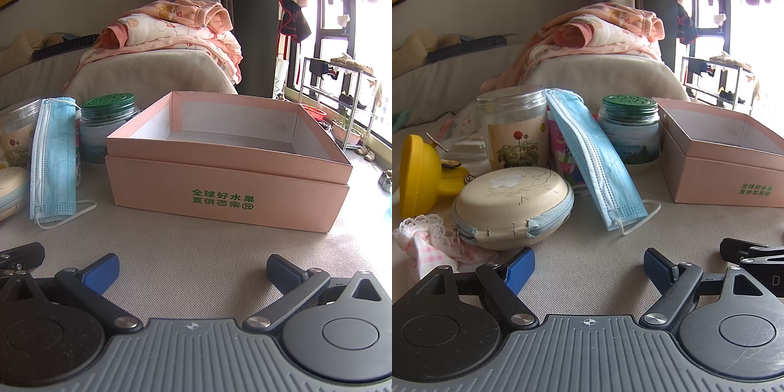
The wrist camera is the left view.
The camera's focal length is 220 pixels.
**Question:** The pink box at (x=229, y=187) — depth?
**Answer:** 168mm or so.

**Question:** The spot at (x=127, y=25) — depth?
**Answer:** 304mm or so.

**Question:** The spot at (x=355, y=286) — depth?
**Answer:** 65mm or so.

**Question:** The spot at (x=137, y=273) — depth?
**Answer:** 146mm or so.

**Question:** The spot at (x=187, y=159) — depth?
**Answer:** 162mm or so.

**Question:** The spot at (x=339, y=190) — depth?
**Answer:** 151mm or so.

**Question:** How far back from the lens is the spot at (x=268, y=129)?
**Answer:** 321mm or so.

